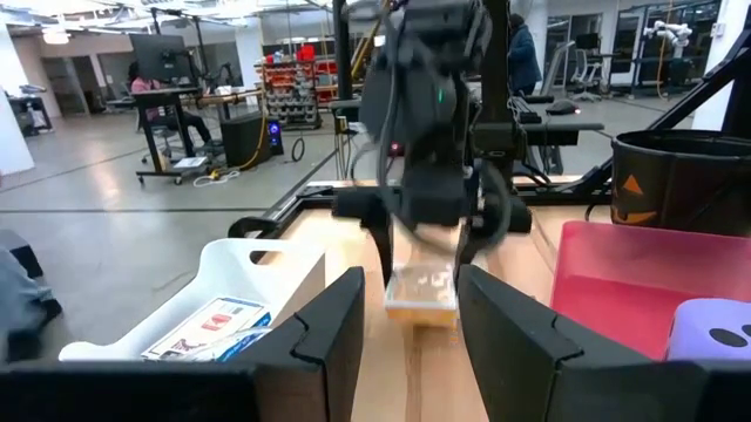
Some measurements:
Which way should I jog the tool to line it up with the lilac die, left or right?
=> Right
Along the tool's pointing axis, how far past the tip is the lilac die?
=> ~3.8 inches
